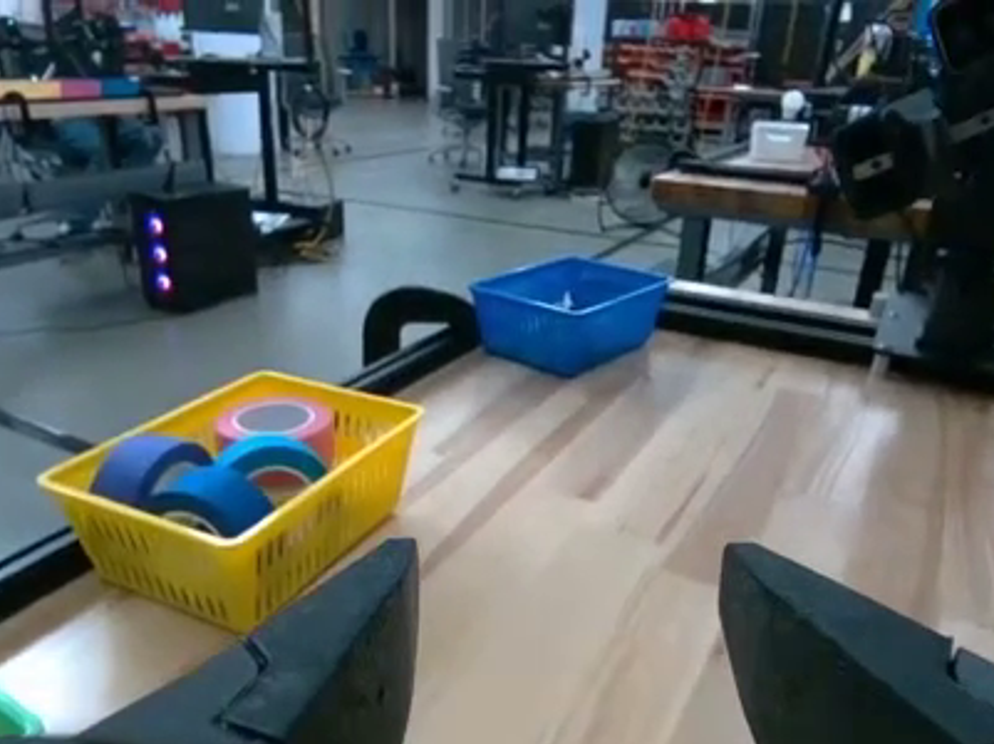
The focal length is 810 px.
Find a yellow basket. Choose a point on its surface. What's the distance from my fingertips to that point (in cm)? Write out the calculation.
Where the fingertips would meet: at (575, 595), depth ~ 11.0 cm
Yellow basket: at (224, 579), depth ~ 31.7 cm
Forward = object depth - fingertip depth = 31.7 - 11.0 = 20.7 cm
Right of the fingertips ~ -12.0 cm
Down from the fingertips ~ 3.0 cm
Total distance = sqrt(forward**2 + right**2 + down**2) = sqrt(20.7**2 + (-12.0)**2 + 3.0**2) = 24.1 cm
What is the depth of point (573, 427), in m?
0.547
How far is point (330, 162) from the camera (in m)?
5.282
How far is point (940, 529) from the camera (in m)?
0.441
